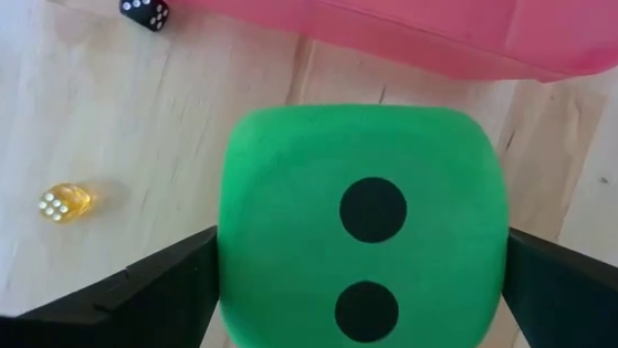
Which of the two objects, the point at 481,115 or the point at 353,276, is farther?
the point at 481,115

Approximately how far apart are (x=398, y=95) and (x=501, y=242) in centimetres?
9.0

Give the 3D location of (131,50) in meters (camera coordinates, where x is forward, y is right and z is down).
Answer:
(0.164, -0.079, -0.055)

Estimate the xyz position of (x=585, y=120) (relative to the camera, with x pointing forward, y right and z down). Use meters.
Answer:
(0.161, 0.131, -0.025)

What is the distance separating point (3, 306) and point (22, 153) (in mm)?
76

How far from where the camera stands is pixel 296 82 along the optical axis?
0.536 feet

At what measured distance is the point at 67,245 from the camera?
0.575ft

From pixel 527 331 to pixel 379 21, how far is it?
0.090 m

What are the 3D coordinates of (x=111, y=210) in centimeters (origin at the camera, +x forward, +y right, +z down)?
(17.3, -9.3, 1.7)

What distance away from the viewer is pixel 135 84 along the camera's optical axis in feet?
0.544

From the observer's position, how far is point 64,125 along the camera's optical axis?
169 mm

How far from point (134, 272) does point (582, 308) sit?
3.64 inches

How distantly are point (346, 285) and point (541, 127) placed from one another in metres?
0.132

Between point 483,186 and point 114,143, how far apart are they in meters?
0.157

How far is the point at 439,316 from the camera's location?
0.302 ft

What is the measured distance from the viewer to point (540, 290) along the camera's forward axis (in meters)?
0.082

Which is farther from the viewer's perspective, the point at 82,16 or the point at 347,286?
the point at 82,16

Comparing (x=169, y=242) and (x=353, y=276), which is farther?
(x=169, y=242)

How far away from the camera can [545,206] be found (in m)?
0.166

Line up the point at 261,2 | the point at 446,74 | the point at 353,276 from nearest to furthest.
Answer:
the point at 353,276 → the point at 261,2 → the point at 446,74

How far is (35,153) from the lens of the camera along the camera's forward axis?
0.560ft

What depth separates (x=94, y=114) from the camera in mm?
168

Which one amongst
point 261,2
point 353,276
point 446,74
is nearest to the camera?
point 353,276
